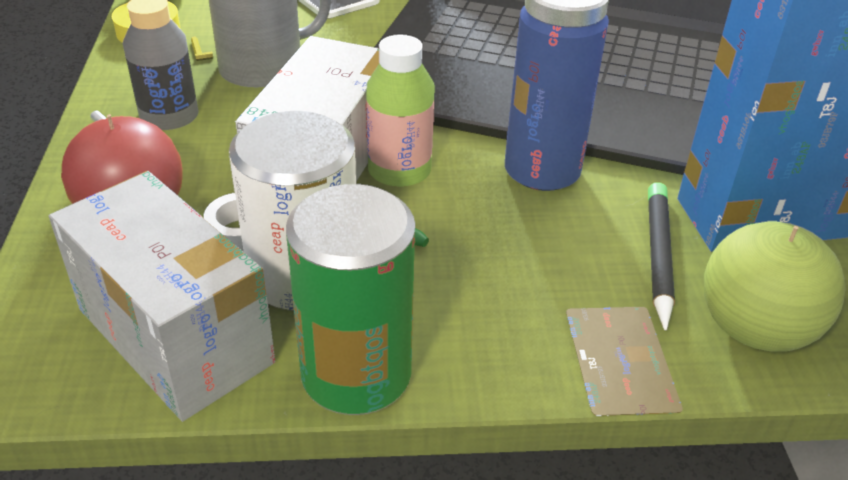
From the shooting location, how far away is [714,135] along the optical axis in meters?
0.595

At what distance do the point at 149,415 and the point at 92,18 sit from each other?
223.2cm

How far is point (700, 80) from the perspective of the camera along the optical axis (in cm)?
77.0

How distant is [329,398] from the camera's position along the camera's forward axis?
49.1 centimetres

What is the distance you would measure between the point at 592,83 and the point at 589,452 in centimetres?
92.2

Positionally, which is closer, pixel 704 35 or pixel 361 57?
pixel 361 57

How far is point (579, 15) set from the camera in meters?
0.566

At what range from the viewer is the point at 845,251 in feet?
2.038

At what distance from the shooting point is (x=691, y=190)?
2.088ft

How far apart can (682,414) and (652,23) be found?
1.544 ft

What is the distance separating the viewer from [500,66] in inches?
30.76

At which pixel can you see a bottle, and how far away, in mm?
(400, 114), 622 mm

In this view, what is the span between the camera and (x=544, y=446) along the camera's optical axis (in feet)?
1.698

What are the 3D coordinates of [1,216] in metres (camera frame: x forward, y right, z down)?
(1.801, -0.874, -0.049)

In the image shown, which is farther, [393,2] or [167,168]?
[393,2]

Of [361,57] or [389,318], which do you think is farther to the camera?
[361,57]

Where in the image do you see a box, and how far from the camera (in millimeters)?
(167,291), 461 millimeters

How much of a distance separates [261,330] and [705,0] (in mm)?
571

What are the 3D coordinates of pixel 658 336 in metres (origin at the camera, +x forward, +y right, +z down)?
(0.554, 0.149, 0.061)
